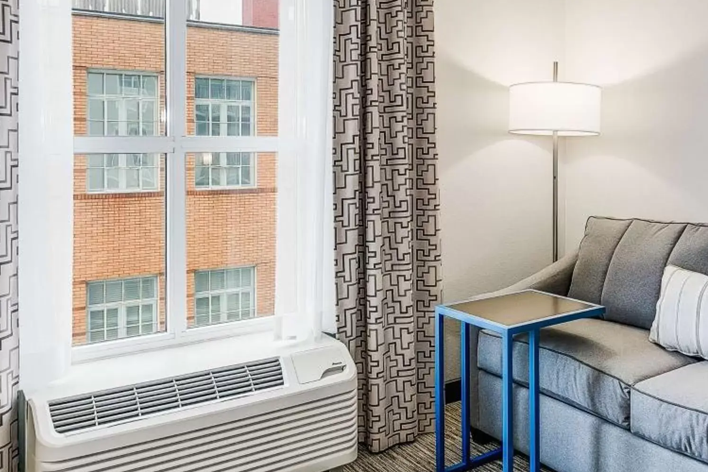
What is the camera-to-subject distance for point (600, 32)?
3472 millimetres

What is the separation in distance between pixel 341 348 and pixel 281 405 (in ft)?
1.17

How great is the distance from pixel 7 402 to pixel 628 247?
243cm

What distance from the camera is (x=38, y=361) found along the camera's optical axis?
8.23ft

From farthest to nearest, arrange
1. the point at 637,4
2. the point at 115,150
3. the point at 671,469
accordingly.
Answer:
the point at 637,4 → the point at 115,150 → the point at 671,469

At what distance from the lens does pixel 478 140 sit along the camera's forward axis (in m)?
3.48

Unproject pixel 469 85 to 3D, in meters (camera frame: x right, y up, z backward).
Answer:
(0.59, 0.77, -3.41)

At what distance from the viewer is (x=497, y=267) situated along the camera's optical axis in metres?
3.64

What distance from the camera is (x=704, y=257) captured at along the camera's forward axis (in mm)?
2718

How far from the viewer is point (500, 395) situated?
9.67 ft

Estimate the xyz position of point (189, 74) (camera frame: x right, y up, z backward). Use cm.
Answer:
(-64, 64, -275)

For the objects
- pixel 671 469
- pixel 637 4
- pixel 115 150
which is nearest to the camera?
pixel 671 469

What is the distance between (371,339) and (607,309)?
3.44 ft

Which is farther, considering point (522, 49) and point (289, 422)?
point (522, 49)

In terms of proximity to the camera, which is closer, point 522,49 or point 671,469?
point 671,469

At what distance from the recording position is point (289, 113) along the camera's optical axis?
9.49 ft

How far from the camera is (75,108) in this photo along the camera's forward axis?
2551 mm

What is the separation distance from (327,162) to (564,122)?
46.2 inches

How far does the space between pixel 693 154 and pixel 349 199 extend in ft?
5.40

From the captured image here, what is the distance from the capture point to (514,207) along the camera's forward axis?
366cm

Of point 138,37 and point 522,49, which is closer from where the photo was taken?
point 138,37

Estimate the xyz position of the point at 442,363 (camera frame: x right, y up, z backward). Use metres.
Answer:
(0.36, -0.49, -2.77)

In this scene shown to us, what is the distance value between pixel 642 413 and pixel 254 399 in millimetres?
1344
